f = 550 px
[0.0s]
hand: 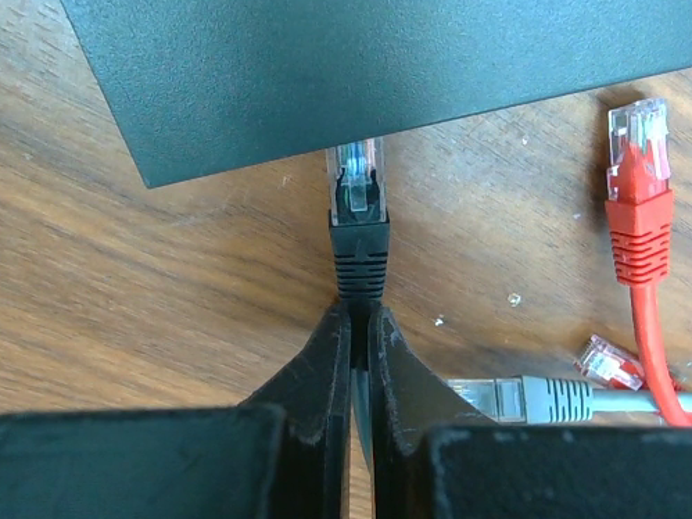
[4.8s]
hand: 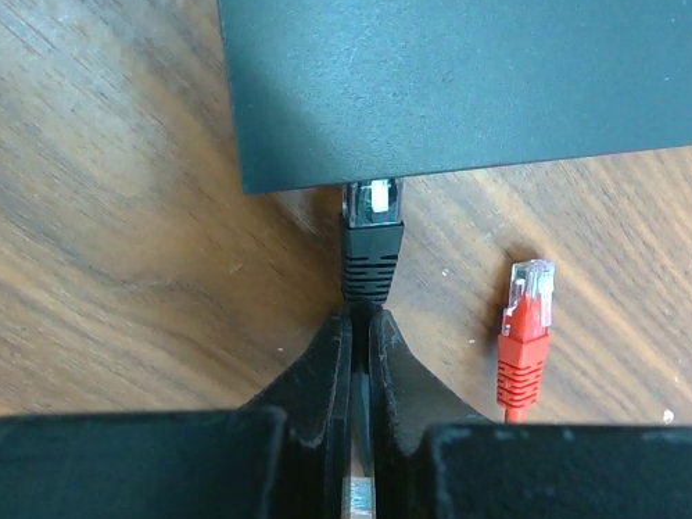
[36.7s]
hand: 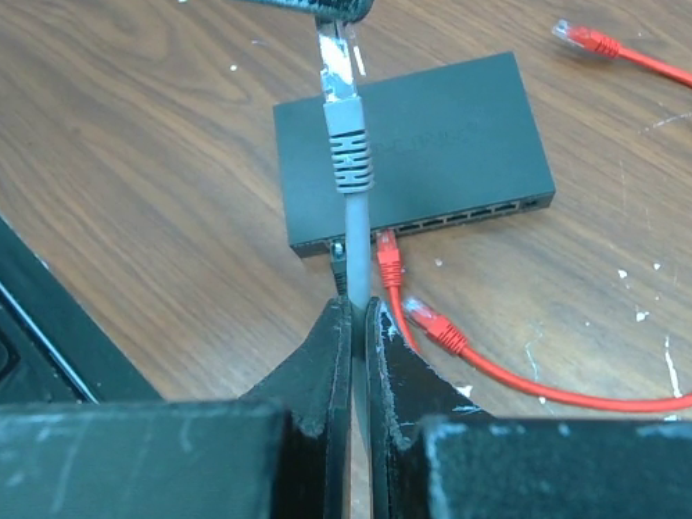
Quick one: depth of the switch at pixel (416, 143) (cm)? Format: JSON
{"estimate_cm": 33.1}
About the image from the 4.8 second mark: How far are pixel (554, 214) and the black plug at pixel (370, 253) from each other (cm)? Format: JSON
{"estimate_cm": 5.8}
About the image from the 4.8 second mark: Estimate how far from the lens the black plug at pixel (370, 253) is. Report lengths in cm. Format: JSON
{"estimate_cm": 12.5}
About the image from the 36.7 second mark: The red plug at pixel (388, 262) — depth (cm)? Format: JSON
{"estimate_cm": 32.0}
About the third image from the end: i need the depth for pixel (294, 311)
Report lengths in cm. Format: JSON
{"estimate_cm": 15.0}
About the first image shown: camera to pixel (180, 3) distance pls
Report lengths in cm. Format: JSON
{"estimate_cm": 8.3}
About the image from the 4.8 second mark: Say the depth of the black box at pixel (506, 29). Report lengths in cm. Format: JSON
{"estimate_cm": 9.5}
